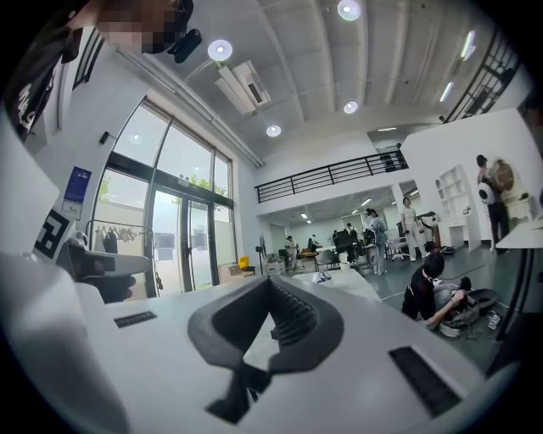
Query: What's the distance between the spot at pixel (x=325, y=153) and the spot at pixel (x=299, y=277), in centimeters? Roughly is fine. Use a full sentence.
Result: The spot at pixel (x=299, y=277) lies at a distance from the spot at pixel (x=325, y=153) of about 472 centimeters.
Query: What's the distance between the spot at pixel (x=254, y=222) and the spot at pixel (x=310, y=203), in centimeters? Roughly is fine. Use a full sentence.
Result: The spot at pixel (x=310, y=203) lies at a distance from the spot at pixel (x=254, y=222) of about 215 centimeters.
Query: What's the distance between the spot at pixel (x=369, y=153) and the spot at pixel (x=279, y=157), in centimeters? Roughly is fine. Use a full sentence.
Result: The spot at pixel (x=279, y=157) lies at a distance from the spot at pixel (x=369, y=153) of about 356 centimeters.
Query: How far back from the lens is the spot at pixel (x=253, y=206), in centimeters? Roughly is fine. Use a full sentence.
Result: In this image, the depth of the spot at pixel (x=253, y=206) is roughly 485 centimeters.
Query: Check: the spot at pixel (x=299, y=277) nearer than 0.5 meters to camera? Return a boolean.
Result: false
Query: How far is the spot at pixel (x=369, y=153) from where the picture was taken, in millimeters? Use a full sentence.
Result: The spot at pixel (x=369, y=153) is at a depth of 3780 millimeters.
